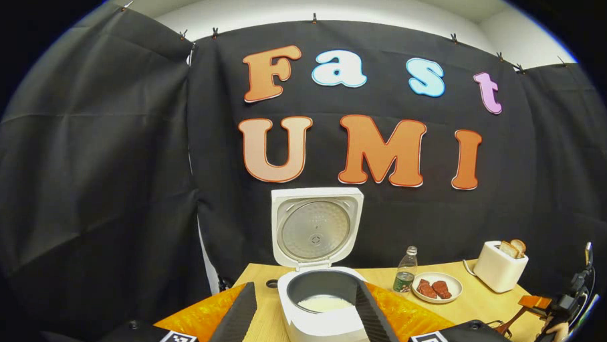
### Judge whether point column 359, row 158 lies more than 20 inches away from the camera. Yes or no?
yes

### Judge whether point column 176, row 118 lies more than 24 inches away from the camera. Yes or no?
yes

### Judge whether point column 439, row 114 lies more than 20 inches away from the camera. Yes or no?
yes

### Judge whether the rice cooker near column 324, row 320 lies more than 6.7 inches away from the camera. Yes or no?
yes

